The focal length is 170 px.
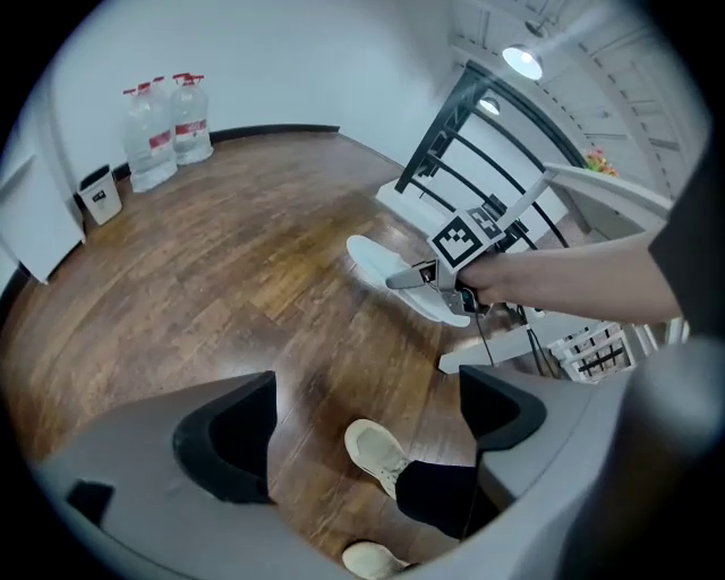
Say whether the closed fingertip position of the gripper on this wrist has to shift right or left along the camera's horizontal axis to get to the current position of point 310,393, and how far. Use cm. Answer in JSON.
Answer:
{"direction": "left", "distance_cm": 14.5}

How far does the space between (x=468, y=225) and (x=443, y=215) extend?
1.101 m

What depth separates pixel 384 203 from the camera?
109.6 centimetres

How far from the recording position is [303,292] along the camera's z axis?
51.1 centimetres

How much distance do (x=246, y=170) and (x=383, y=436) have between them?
1350 mm

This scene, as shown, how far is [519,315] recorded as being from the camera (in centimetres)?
111.4

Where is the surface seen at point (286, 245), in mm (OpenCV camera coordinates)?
(-299, -158, 586)

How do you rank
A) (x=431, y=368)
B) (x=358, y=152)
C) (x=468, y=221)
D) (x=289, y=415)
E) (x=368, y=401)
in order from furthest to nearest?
1. (x=358, y=152)
2. (x=431, y=368)
3. (x=368, y=401)
4. (x=289, y=415)
5. (x=468, y=221)

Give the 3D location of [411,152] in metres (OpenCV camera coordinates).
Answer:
(0.591, -1.800, 1.880)

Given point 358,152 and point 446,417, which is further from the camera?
point 358,152

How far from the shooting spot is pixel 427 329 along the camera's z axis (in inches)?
24.58

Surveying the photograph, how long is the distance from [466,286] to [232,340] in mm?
525

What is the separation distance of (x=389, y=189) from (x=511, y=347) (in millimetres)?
1095

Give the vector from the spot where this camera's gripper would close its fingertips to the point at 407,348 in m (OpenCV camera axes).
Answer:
(0.125, 0.148, 0.433)

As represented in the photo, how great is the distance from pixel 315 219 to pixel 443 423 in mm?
931

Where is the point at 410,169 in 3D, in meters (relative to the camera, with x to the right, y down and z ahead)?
(0.275, -0.751, 0.937)

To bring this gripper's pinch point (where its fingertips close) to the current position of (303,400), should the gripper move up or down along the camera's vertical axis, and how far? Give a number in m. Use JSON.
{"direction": "down", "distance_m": 0.215}

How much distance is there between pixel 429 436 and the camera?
1.295 feet

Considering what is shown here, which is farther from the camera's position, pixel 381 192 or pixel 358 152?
pixel 358 152

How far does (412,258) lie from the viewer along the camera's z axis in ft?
2.786

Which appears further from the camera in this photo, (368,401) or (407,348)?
(407,348)

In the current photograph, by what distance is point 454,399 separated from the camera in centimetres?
49.4

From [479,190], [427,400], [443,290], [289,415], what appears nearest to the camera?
[443,290]

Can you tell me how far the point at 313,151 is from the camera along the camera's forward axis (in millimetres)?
1224

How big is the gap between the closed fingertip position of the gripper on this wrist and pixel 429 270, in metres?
0.196

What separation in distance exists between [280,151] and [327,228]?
97.5 centimetres

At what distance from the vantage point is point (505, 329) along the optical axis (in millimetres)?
896
